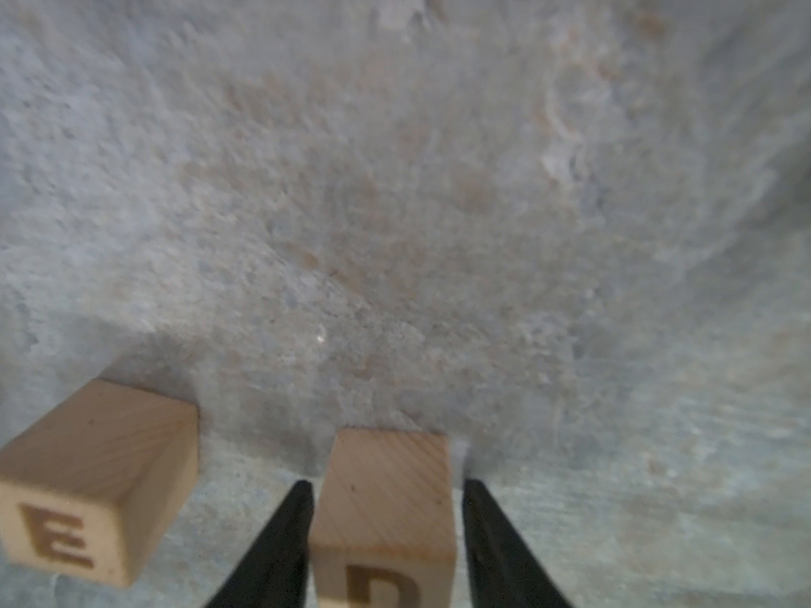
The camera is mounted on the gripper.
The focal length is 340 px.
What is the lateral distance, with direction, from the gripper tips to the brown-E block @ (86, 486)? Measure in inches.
Left 2.6 in.
